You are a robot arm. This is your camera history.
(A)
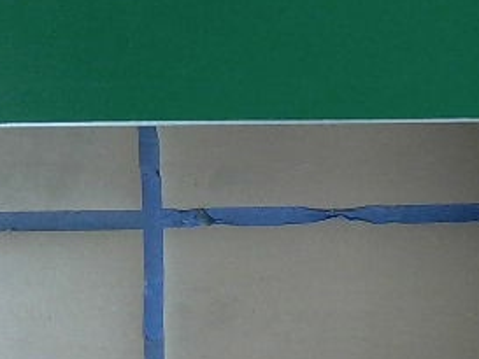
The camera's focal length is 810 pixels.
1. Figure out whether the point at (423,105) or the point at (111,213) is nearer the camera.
the point at (423,105)
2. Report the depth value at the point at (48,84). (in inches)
13.4 inches
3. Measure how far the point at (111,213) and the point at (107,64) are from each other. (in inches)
4.0 inches
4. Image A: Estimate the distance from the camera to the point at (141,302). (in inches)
16.6 inches
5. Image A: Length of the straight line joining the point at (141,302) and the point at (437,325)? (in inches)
6.1 inches
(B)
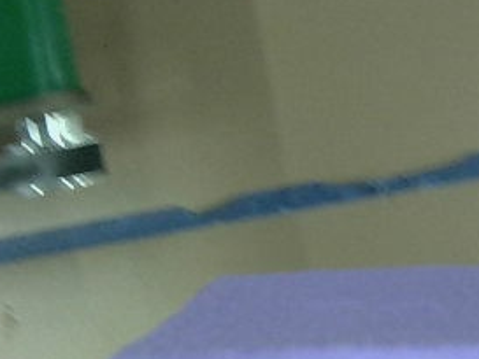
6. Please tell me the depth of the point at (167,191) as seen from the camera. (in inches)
12.2 inches
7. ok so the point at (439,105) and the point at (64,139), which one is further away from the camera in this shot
the point at (439,105)
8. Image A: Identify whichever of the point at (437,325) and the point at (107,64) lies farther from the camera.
the point at (437,325)
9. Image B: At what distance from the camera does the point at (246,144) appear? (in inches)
11.9 inches
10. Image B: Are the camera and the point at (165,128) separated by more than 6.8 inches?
yes
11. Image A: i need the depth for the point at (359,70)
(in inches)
13.3 inches
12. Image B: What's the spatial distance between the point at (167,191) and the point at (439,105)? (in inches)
4.2 inches
